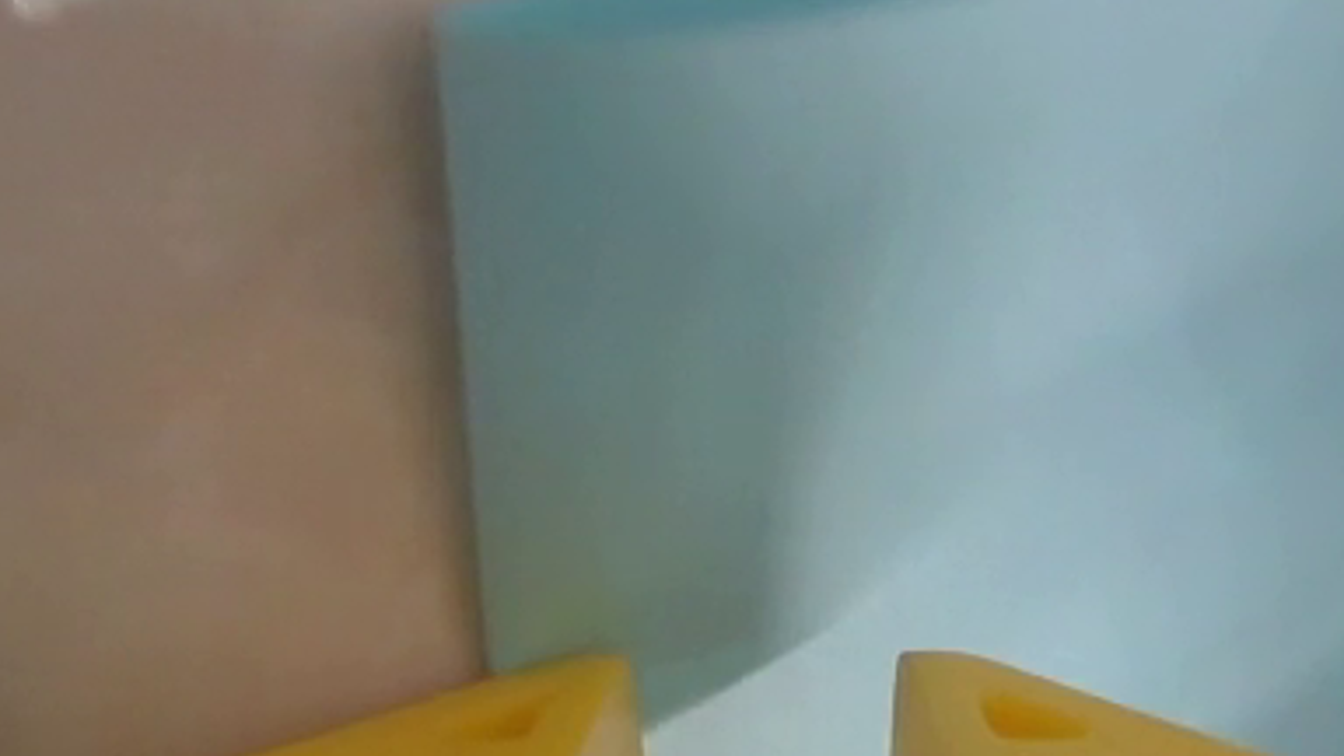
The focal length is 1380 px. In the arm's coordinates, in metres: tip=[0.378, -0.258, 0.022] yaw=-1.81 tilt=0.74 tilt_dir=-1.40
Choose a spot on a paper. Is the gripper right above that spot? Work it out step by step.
Paper: at (929, 250)
Going straight down, the gripper lands at: (710, 682)
Gap right in the image ~ 0.020 m
Gap up in the image ~ 0.029 m
Image right, in the arm's axes = (cos(yaw), sin(yaw)) = (cos(-1.81), sin(-1.81)) = (-0.237, -0.972)
Image up, in the arm's axes = (-sin(yaw), cos(yaw)) = (0.972, -0.237)
Move = gap right * image right + gap up * image up = 0.020 * (-0.237, -0.972) + 0.029 * (0.972, -0.237) = (0.023, -0.026) m
Target = tip + move = (0.378, -0.258) + (0.023, -0.026) = (0.401, -0.284) m
Length of the move = sqrt(0.023**2 + (-0.026)**2) = 0.035 m
Lined up (within 0.02 m)? 0.035 >= 0.02, so no
